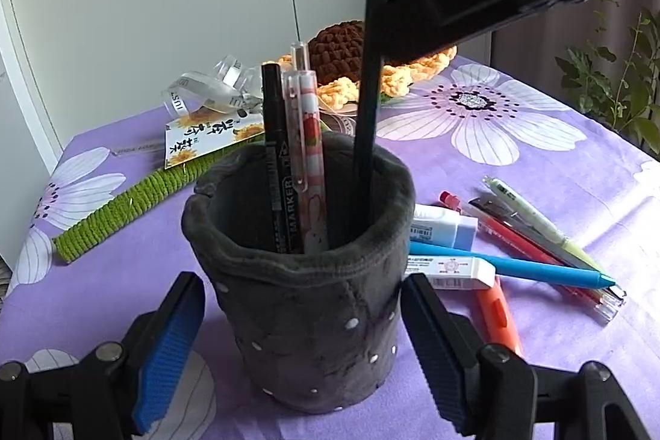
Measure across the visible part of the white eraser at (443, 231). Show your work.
Actual size ≈ 2.2 cm
Edge pixels: (441, 246), (447, 208)
Size in pixels = √((447 − 441)² + (246 − 208)²) = 38 px
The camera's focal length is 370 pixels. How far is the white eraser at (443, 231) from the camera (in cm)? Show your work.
Distance = focal length × actual size / size in pixels = 370 × 2.2 / 38 = 21.4 cm
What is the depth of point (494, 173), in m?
0.268
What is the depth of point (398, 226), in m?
0.096
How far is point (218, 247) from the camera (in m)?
0.096
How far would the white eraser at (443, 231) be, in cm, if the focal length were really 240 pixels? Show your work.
Distance = focal length × actual size / size in pixels = 240 × 2.2 / 38 = 13.9 cm
